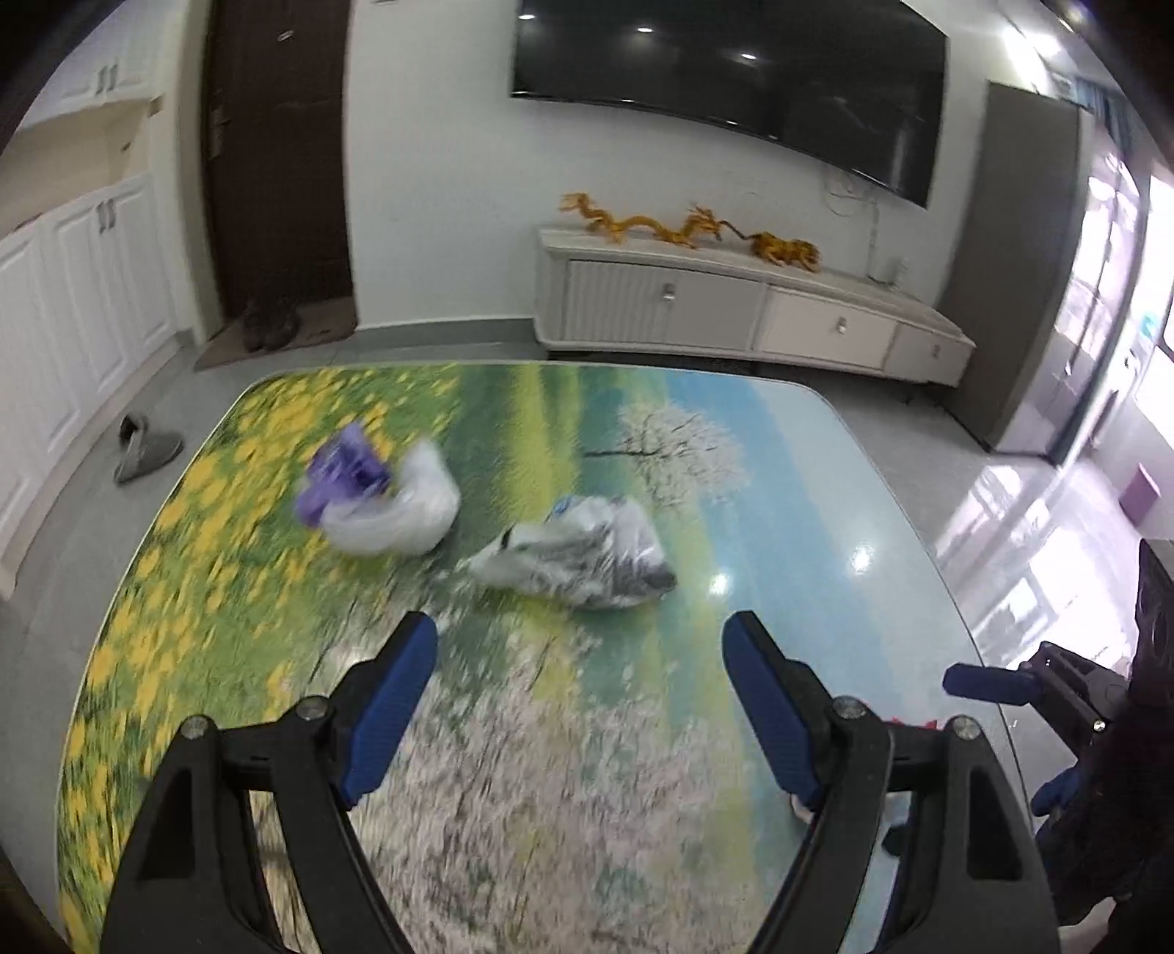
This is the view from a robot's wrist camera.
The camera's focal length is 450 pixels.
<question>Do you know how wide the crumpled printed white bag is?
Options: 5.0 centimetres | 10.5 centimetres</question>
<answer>5.0 centimetres</answer>
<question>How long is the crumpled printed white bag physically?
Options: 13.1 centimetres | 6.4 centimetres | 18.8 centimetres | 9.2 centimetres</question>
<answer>9.2 centimetres</answer>
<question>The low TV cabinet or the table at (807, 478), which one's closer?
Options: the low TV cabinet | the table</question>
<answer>the table</answer>
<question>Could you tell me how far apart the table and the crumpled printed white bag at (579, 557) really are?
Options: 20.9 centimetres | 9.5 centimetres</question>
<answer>20.9 centimetres</answer>
